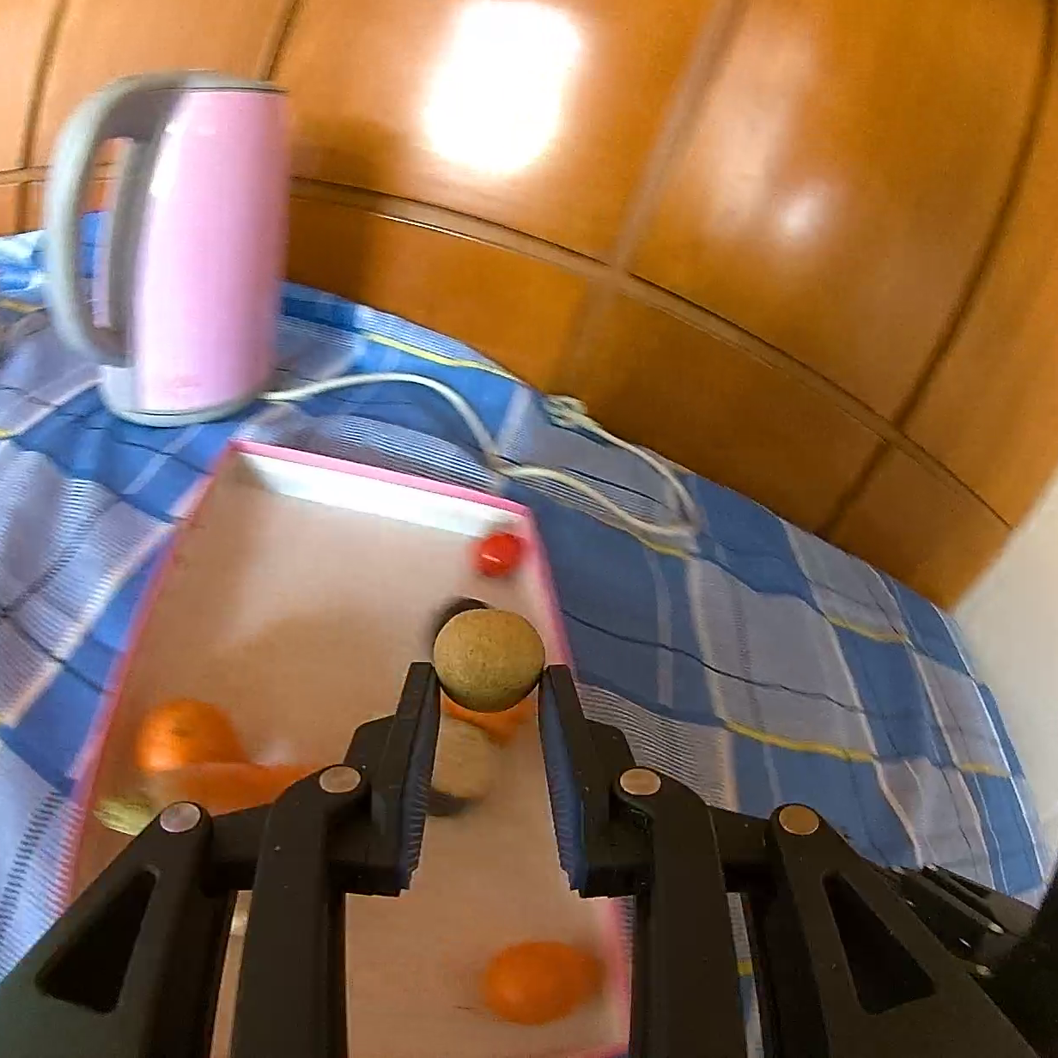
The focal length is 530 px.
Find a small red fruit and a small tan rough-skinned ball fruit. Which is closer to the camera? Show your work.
Small red fruit: pixel (498, 552), depth ≈ 29.8 cm
Small tan rough-skinned ball fruit: pixel (489, 659), depth ≈ 11.0 cm
Depths: 11.0 < 29.8
Closer: small tan rough-skinned ball fruit
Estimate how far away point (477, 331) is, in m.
0.483
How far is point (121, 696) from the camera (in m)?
0.152
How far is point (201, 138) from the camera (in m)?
0.202
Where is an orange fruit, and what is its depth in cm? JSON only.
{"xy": [538, 980], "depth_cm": 12.8}
